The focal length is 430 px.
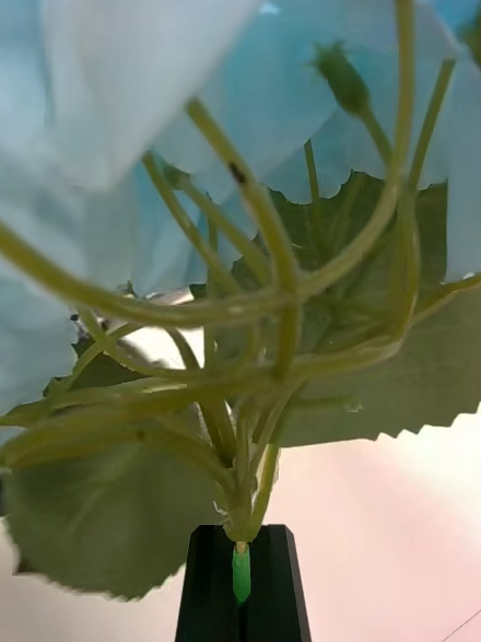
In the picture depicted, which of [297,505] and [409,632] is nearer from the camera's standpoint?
[409,632]

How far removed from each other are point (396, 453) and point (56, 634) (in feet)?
1.01

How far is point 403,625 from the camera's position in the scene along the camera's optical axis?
10.90 inches

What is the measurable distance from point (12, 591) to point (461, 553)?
364 mm

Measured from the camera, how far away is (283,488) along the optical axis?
371mm

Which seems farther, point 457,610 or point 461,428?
point 461,428

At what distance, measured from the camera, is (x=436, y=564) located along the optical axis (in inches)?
11.75

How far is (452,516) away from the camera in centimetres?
32.0

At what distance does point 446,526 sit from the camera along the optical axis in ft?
1.03

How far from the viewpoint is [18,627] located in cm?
33.7

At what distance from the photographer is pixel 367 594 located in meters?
0.29

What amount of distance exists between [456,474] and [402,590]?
0.331ft

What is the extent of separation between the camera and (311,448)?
0.39 metres

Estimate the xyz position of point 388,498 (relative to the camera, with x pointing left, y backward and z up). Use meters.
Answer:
(-0.118, -0.342, -0.142)

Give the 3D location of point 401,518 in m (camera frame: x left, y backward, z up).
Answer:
(-0.123, -0.328, -0.152)

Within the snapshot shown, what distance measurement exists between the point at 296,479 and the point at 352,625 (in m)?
0.11

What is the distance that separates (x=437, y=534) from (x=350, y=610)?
0.08m

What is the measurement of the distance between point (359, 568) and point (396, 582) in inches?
1.01

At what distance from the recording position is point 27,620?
1.111ft

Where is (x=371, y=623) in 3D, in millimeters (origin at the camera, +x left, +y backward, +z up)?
(-87, -281, -201)
